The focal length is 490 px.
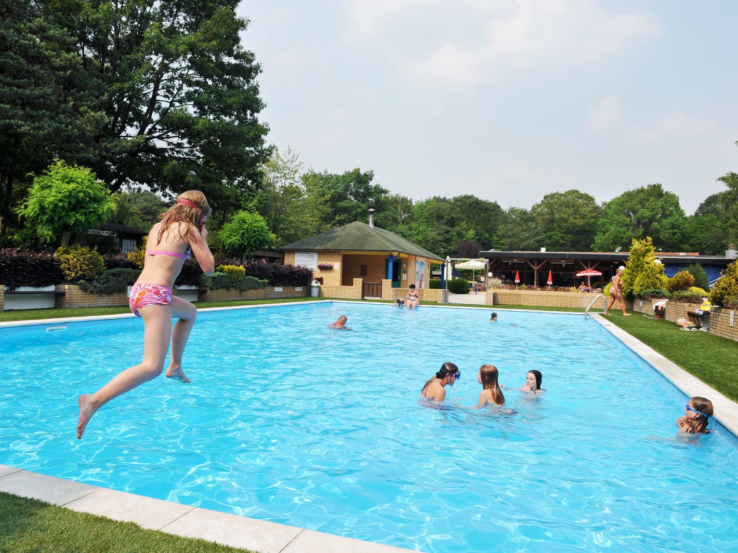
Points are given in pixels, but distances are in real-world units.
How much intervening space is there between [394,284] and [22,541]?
33875 millimetres

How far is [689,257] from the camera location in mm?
41044

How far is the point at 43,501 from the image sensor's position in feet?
9.57

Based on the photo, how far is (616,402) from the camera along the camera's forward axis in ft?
26.4

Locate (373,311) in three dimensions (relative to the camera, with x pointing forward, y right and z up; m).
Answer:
(23.15, 0.20, -1.67)

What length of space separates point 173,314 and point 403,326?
1447 centimetres

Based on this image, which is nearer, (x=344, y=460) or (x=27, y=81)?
(x=344, y=460)

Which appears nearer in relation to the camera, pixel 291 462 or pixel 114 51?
pixel 291 462

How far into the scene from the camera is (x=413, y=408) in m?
7.30

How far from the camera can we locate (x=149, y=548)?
7.96 ft

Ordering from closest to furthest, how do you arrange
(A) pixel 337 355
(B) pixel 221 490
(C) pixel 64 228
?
(B) pixel 221 490 < (A) pixel 337 355 < (C) pixel 64 228

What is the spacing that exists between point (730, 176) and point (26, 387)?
1988 inches

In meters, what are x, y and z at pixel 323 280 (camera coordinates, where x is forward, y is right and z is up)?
(32.63, -3.09, -0.28)

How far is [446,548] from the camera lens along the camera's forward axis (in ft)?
11.5

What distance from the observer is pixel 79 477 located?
14.0 ft

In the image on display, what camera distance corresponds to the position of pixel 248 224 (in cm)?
2528

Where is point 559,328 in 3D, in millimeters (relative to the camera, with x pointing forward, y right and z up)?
(18323, 7019, -1940)

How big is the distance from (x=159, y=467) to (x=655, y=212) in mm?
85111

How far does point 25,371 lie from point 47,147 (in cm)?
1966

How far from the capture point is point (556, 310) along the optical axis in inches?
953

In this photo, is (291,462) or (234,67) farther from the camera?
(234,67)

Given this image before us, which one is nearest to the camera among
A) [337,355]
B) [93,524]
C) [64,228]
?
[93,524]

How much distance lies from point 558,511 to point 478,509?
67cm
